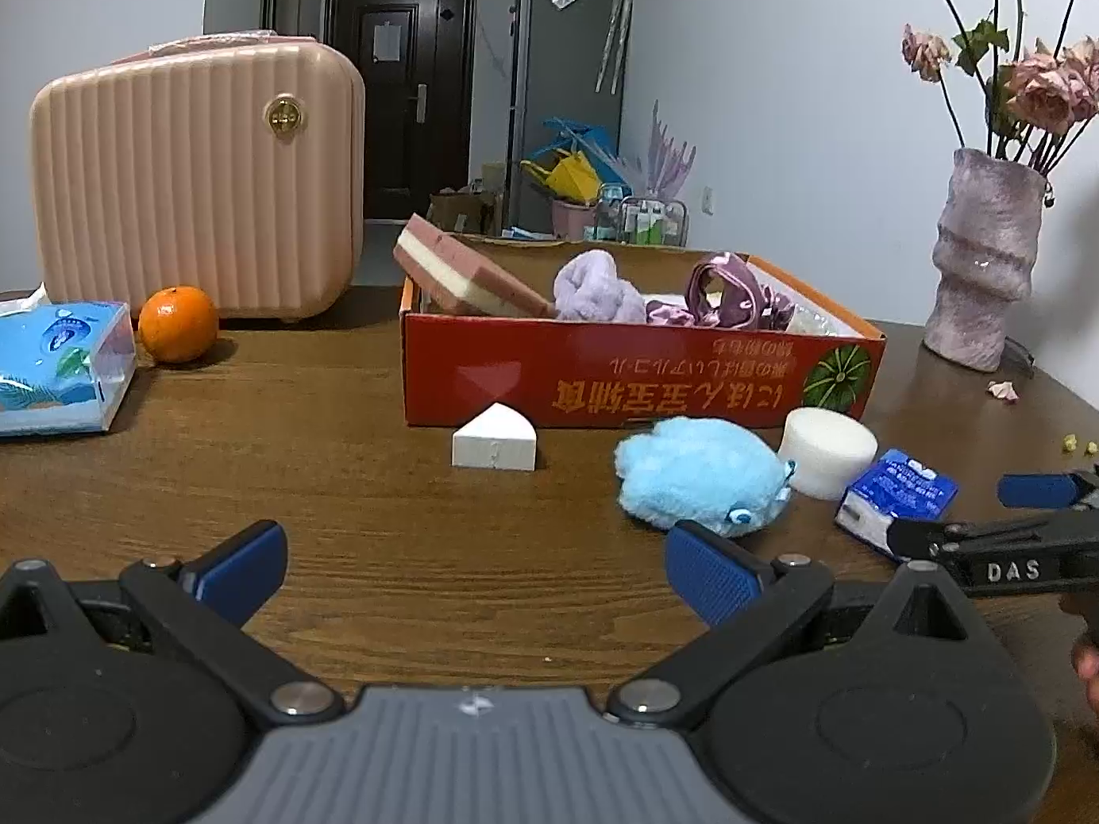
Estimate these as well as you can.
To stop the blue tissue pack at (x=899, y=494) from being pushed sideways into the pink sponge block at (x=458, y=274), which side of the blue tissue pack at (x=899, y=494) should a stopper go on, right or left, as the camera sees it?
left
From the camera's view, the space between the blue tissue pack at (x=899, y=494) and the pink sponge block at (x=458, y=274) lies on which side of the pink sponge block at (x=458, y=274), left or right?
right
If the white round sponge at (x=827, y=452) were moved halfway toward the blue tissue packet at (x=33, y=369), would it then be right of the blue tissue packet at (x=33, y=369) in the camera's view?
yes
If the photo were rotated 90 degrees clockwise, which would be further right: the white round sponge at (x=827, y=452) or the pink sponge block at (x=458, y=274)?
the pink sponge block
